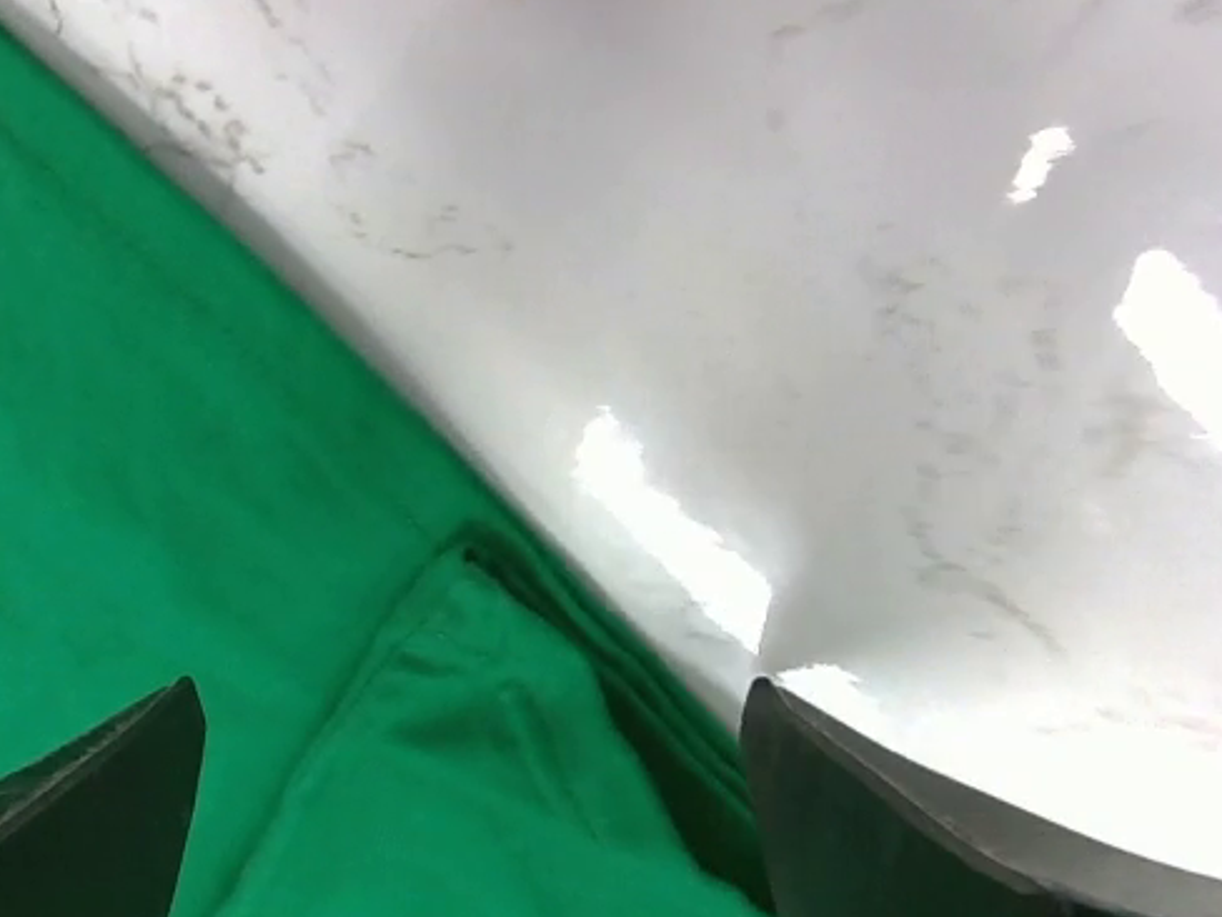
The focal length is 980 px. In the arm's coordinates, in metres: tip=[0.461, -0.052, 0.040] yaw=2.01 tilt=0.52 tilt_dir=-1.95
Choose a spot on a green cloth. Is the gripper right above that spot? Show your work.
Green cloth: at (31, 459)
Where the gripper would land: (516, 638)
Error right in the image ≈ -0.099 m
Error up in the image ≈ 0.019 m
Image right, in the arm's axes = (cos(yaw), sin(yaw)) = (cos(2.01), sin(2.01)) = (-0.425, 0.905)
Image up, in the arm's axes = (-sin(yaw), cos(yaw)) = (-0.905, -0.425)
Move = error right · image right + error up · image up = -0.099 · (-0.425, 0.905) + 0.019 · (-0.905, -0.425) = (0.025, -0.098) m
Goal = tip + move = (0.461, -0.052) + (0.025, -0.098) = (0.486, -0.150) m
Length of the move = √(0.025² + (-0.098)²) = 0.101 m
Lined up (within 0.02 m)? 0.101 ≥ 0.02, so no
